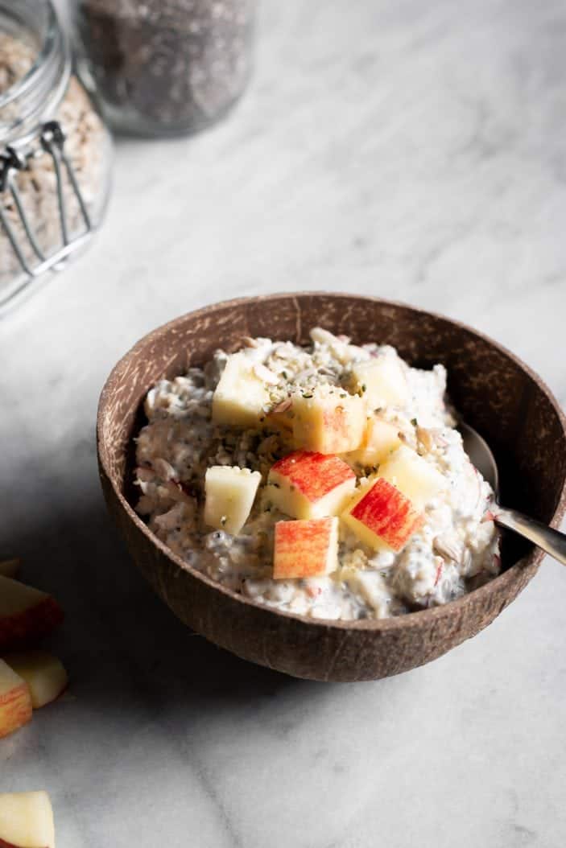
Prompt: What's the grasp width for the overnight oats? Use mm. Leave out the unit.
Response: 102

Prompt: Check whether the apple chunk with red skin located at (310, 484) measures more than 10 mm from side to side. True or false?
Response: True.

